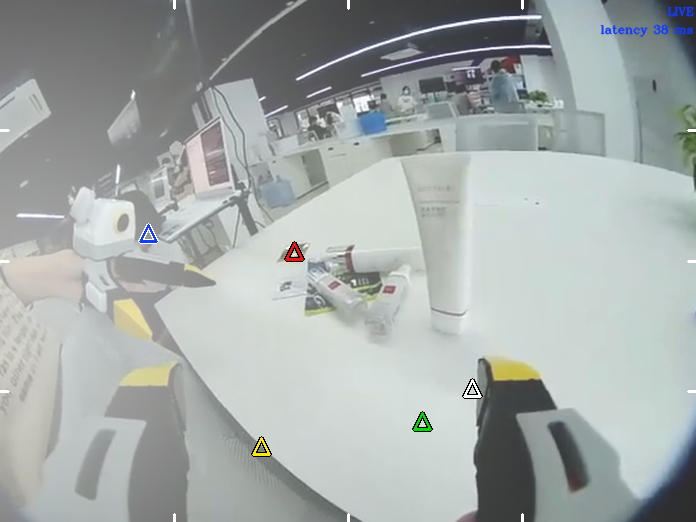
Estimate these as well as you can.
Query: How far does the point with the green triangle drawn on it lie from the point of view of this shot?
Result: 7 in.
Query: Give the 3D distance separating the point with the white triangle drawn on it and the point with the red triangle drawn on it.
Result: 18 in.
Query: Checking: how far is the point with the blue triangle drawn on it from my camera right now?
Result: 23 in.
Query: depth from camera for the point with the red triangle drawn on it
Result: 22 in.
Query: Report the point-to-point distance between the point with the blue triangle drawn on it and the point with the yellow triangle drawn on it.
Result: 27 in.
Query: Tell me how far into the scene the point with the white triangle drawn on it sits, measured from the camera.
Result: 8 in.
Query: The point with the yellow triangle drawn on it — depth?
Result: 8 in.
